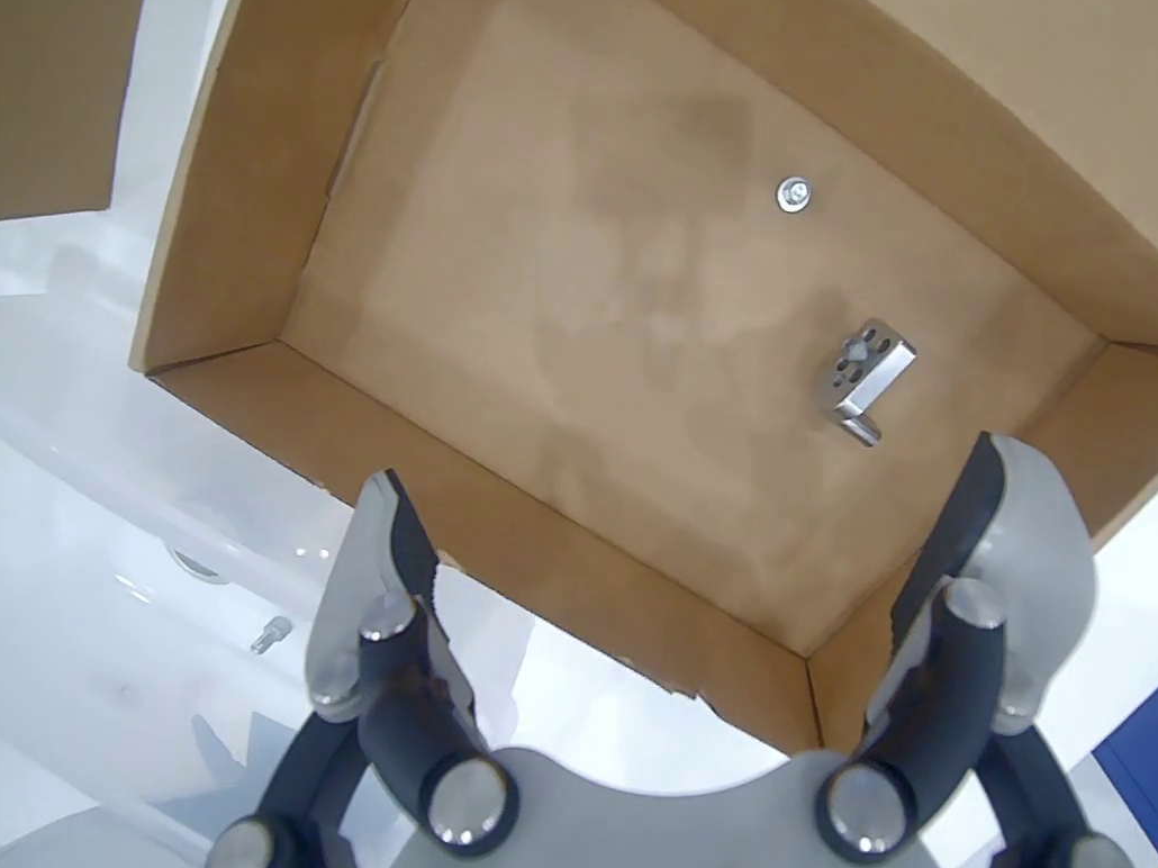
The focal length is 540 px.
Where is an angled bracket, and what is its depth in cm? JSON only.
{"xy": [868, 381], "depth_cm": 20.5}
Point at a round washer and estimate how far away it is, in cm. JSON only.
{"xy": [790, 195], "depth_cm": 20.4}
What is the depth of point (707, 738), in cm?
30.6
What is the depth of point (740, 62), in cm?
19.4
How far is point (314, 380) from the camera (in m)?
0.23
